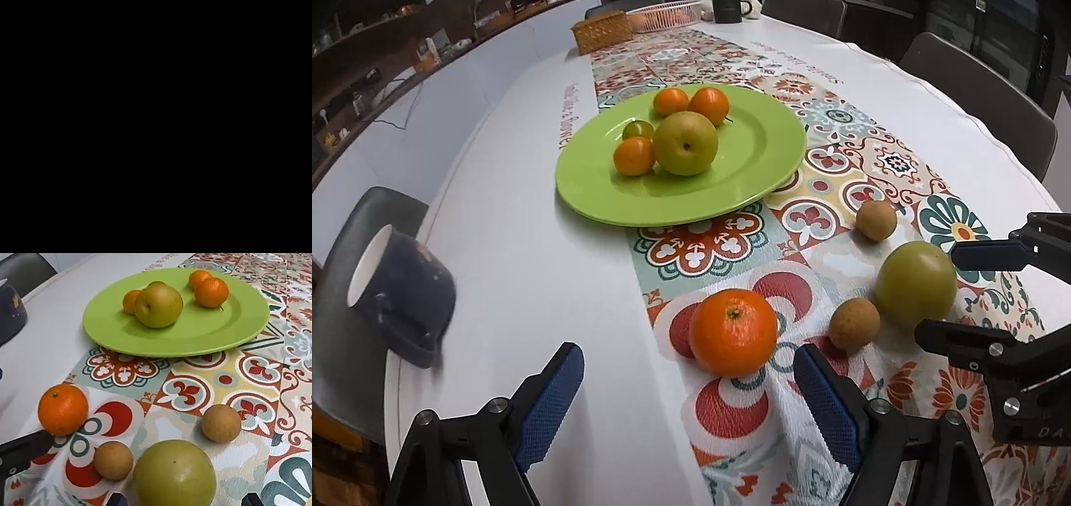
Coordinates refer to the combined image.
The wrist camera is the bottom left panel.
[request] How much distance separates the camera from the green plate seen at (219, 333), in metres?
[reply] About 0.22 m.
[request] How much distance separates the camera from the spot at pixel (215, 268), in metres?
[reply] About 0.39 m.
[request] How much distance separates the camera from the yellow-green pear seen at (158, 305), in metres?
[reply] About 0.22 m.
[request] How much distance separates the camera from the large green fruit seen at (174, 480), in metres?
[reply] About 0.10 m.
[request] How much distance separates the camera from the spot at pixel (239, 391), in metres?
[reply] About 0.19 m.
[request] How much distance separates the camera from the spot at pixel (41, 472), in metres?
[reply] About 0.16 m.
